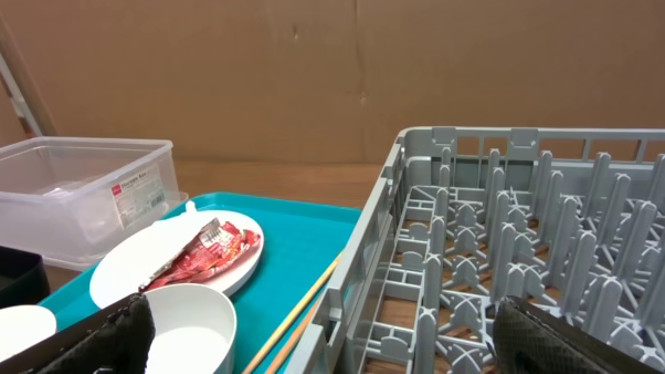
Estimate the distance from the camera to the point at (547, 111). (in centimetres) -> 52.2
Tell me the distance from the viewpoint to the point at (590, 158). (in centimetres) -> 42.8
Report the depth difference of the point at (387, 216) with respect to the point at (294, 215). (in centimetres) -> -13.8
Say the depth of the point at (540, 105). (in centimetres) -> 52.0
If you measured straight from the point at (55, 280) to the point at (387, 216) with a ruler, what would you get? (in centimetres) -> 39.3
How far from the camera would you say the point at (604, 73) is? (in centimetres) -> 48.2
